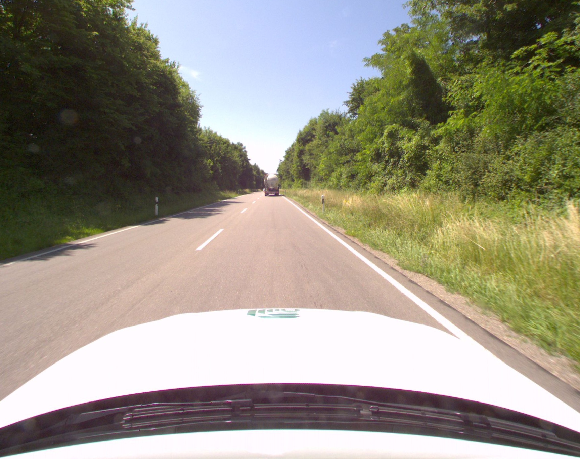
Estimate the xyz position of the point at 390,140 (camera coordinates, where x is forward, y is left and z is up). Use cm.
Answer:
(1933, -592, 528)

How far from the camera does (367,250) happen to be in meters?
8.03

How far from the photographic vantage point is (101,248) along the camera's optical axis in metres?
8.40

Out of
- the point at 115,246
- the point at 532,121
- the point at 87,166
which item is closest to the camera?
the point at 115,246

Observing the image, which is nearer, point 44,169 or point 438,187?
point 438,187

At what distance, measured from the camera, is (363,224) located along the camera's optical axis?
12.2m

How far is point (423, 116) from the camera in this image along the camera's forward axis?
59.9 ft

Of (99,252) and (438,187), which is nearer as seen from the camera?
(99,252)

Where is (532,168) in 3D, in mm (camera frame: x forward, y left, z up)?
(9606, -6878, 1750)

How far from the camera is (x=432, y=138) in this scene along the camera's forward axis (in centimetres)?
1741

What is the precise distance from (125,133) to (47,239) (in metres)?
13.7

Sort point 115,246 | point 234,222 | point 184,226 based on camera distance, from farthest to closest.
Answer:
point 234,222 → point 184,226 → point 115,246

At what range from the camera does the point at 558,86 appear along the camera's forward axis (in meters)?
10.0

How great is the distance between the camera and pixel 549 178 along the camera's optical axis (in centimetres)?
926

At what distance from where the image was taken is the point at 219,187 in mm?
66773

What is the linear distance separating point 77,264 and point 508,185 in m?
12.1

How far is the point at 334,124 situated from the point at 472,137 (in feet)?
91.0

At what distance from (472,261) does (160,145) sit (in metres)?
27.8

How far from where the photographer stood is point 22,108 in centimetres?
1450

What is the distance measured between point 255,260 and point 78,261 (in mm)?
3914

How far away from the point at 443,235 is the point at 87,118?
63.2 ft

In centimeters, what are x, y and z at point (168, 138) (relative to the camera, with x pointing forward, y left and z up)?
(2895, 1142, 834)

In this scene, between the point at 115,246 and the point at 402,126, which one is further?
the point at 402,126
